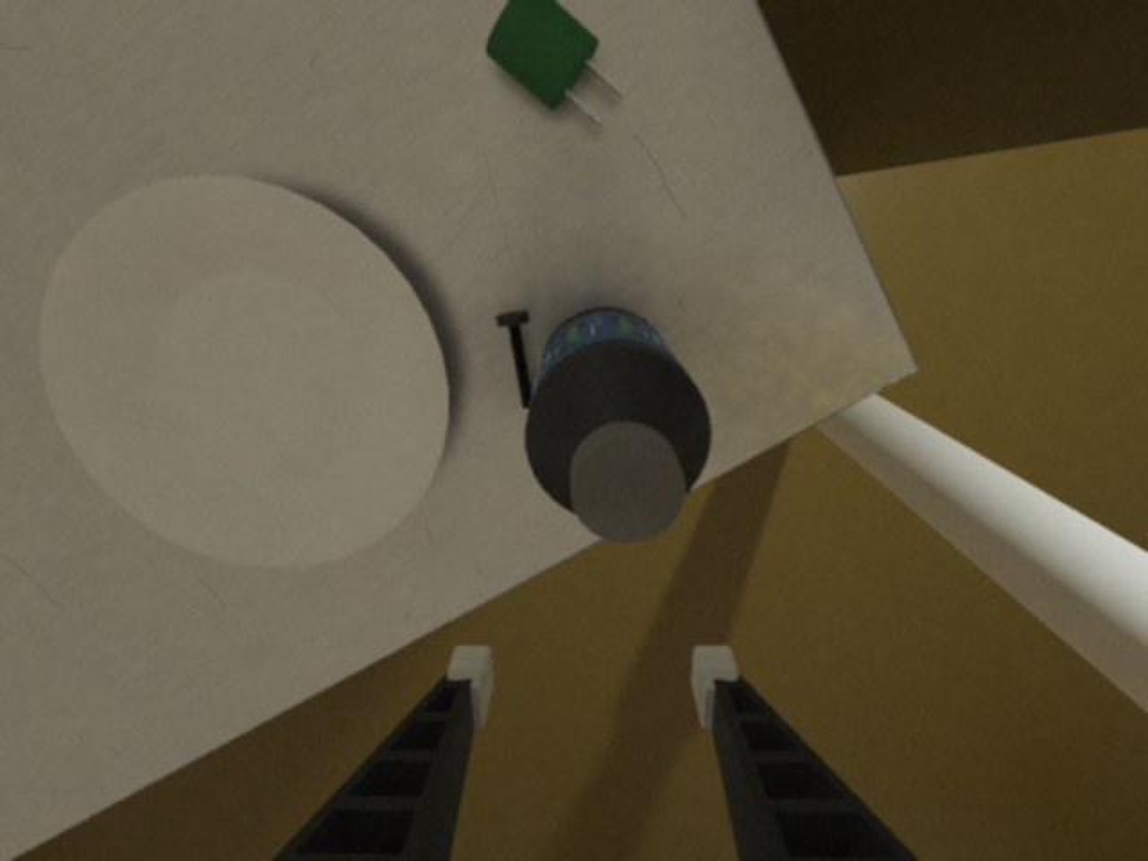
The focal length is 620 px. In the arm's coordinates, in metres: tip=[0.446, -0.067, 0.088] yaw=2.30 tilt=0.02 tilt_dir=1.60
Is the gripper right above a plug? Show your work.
Plug: at (546, 51)
Spot straight below the gripper: (583, 445)
Error right in the picture ≈ -0.011 m
Error up in the picture ≈ 0.160 m
Picture right, in the arm's axes = (cos(yaw), sin(yaw)) = (cos(2.30), sin(2.30)) = (-0.666, 0.746)
Picture up, in the arm's axes = (-sin(yaw), cos(yaw)) = (-0.746, -0.666)
Move = error right × picture right + error up × picture up = -0.011 × (-0.666, 0.746) + 0.160 × (-0.746, -0.666) = (-0.112, -0.115) m
Target = tip + move = (0.446, -0.067) + (-0.112, -0.115) = (0.334, -0.182) m
Distance to move = √((-0.112)² + (-0.115)²) = 0.161 m
Lined up (within 0.02 m)? 0.161 ≥ 0.02, so no
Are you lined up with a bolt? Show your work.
Bolt: at (519, 350)
Spot straight below the gripper: (583, 445)
Error right in the picture ≈ -0.028 m
Error up in the picture ≈ 0.049 m
Picture right, in the arm's axes = (cos(yaw), sin(yaw)) = (cos(2.30), sin(2.30)) = (-0.666, 0.746)
Picture up, in the arm's axes = (-sin(yaw), cos(yaw)) = (-0.746, -0.666)
Move = error right × picture right + error up × picture up = -0.028 × (-0.666, 0.746) + 0.049 × (-0.746, -0.666) = (-0.018, -0.054) m
Target = tip + move = (0.446, -0.067) + (-0.018, -0.054) = (0.428, -0.121) m
Distance to move = √((-0.018)² + (-0.054)²) = 0.057 m
Lined up (within 0.02 m)? 0.057 ≥ 0.02, so no
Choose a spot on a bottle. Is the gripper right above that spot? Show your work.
Bottle: at (616, 426)
Spot straight below the gripper: (583, 445)
Error right in the picture ≈ 0.008 m
Error up in the picture ≈ 0.051 m
Picture right, in the arm's axes = (cos(yaw), sin(yaw)) = (cos(2.30), sin(2.30)) = (-0.666, 0.746)
Picture up, in the arm's axes = (-sin(yaw), cos(yaw)) = (-0.746, -0.666)
Move = error right × picture right + error up × picture up = 0.008 × (-0.666, 0.746) + 0.051 × (-0.746, -0.666) = (-0.043, -0.028) m
Target = tip + move = (0.446, -0.067) + (-0.043, -0.028) = (0.403, -0.095) m
Distance to move = √((-0.043)² + (-0.028)²) = 0.051 m
Lined up (within 0.02 m)? 0.051 ≥ 0.02, so no
